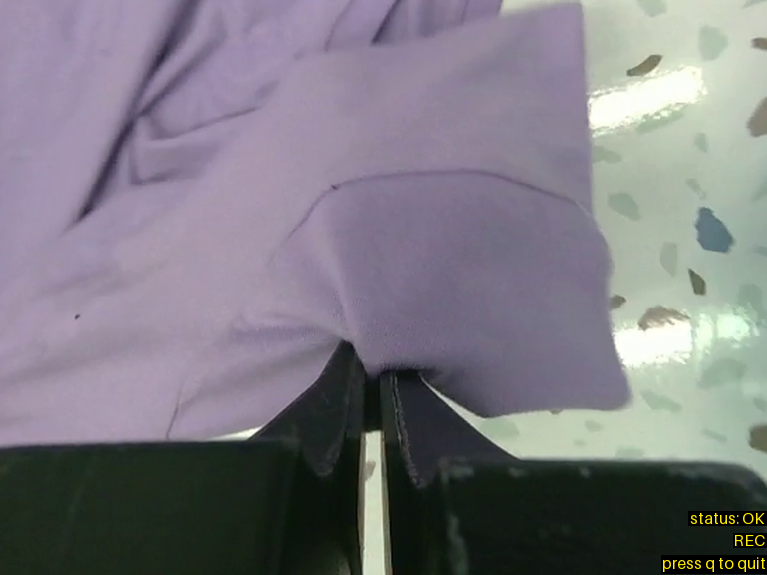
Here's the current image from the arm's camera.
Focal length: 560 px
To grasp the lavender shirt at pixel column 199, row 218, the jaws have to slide left.
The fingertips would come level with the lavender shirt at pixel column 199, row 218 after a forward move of 121mm.
